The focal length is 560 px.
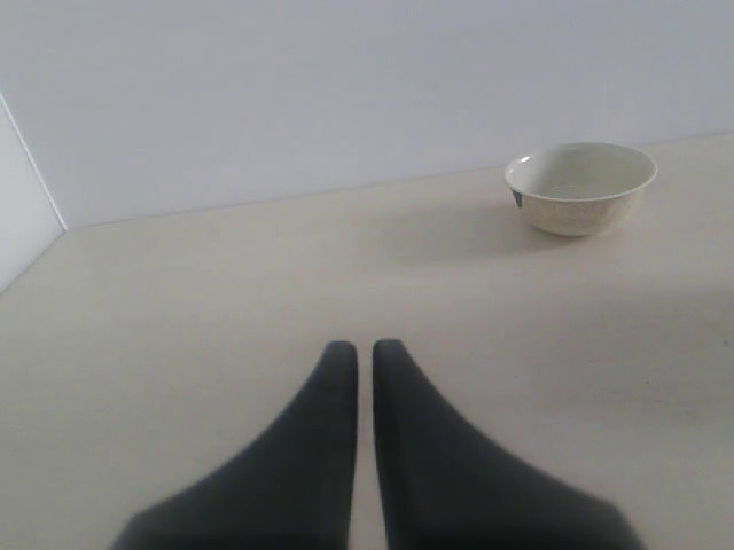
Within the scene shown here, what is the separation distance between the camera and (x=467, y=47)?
62.0 cm

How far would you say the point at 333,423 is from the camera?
81 millimetres

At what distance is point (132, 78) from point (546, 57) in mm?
461

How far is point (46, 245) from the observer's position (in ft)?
2.322

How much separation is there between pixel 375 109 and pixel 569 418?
0.428 metres

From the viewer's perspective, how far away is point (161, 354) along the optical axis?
1.537 ft

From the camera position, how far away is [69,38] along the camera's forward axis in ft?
2.021

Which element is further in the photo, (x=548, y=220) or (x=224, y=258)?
(x=224, y=258)

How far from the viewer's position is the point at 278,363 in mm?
434

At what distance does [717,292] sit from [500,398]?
0.193 meters

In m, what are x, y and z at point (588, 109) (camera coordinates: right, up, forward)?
(0.259, 0.162, 0.658)

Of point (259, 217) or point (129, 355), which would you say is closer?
point (129, 355)

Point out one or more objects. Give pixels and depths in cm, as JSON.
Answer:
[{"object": "white side panel", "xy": [24, 219], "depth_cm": 67.7}]

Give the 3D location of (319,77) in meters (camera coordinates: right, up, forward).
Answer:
(-0.051, 0.194, 0.638)

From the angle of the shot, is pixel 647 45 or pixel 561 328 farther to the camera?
pixel 647 45

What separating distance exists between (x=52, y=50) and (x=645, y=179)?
622 mm

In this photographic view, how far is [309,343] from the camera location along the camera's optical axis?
448mm

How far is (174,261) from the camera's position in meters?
0.615
